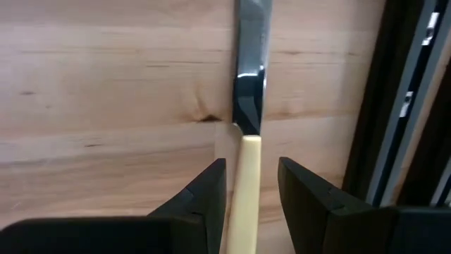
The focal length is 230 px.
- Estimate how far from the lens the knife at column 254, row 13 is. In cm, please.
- around 10.5 cm
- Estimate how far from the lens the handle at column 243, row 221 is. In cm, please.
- around 14.0 cm
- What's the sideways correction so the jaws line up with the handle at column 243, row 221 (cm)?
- 0.3 cm left
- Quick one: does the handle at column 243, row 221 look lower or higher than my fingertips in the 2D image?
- lower
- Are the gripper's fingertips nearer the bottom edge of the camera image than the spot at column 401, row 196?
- no
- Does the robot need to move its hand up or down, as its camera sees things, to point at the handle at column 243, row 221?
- down
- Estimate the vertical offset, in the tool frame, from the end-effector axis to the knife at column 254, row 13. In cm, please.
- 6.9 cm up
